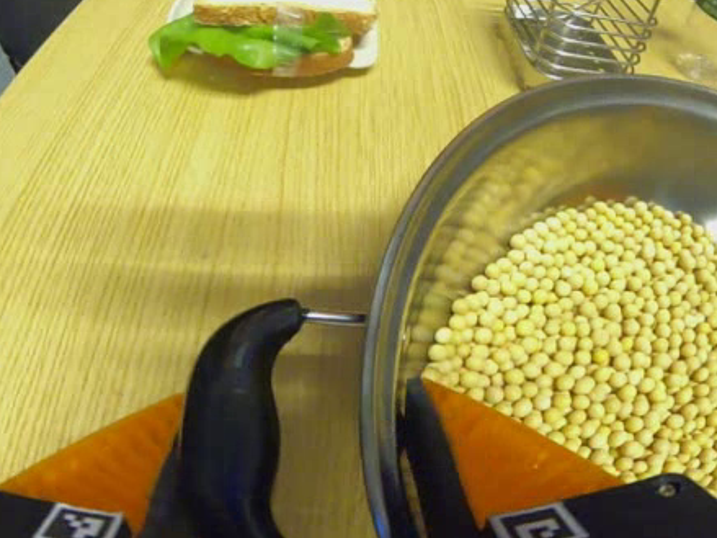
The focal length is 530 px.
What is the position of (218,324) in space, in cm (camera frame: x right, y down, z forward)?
(-5.4, 2.6, 19.9)

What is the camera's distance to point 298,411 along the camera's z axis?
0.185 meters

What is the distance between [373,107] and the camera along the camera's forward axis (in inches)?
11.07

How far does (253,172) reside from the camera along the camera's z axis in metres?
0.244

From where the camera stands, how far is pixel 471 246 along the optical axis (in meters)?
0.192

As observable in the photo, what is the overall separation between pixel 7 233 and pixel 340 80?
210 mm

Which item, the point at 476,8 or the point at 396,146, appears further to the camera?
the point at 476,8

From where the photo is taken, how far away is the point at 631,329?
19.5 cm

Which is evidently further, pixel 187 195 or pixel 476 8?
pixel 476 8

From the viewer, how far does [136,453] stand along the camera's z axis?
4.17 inches

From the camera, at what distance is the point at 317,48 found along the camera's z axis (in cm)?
25.8

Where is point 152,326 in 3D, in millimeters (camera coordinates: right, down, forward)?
(-79, 28, 195)

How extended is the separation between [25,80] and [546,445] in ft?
1.136

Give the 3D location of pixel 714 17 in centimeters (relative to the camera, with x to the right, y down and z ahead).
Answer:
(28.2, -19.1, 28.6)

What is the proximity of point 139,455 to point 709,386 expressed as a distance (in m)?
0.208

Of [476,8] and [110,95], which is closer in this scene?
[110,95]

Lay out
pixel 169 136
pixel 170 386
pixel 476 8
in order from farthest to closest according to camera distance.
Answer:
pixel 476 8, pixel 169 136, pixel 170 386

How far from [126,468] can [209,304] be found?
110 mm

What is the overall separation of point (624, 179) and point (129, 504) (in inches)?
9.22

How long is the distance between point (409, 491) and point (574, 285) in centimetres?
13.3

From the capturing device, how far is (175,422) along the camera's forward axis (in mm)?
124

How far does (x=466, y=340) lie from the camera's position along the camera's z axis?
0.619ft

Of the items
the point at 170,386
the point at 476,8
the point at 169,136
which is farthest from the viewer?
the point at 476,8
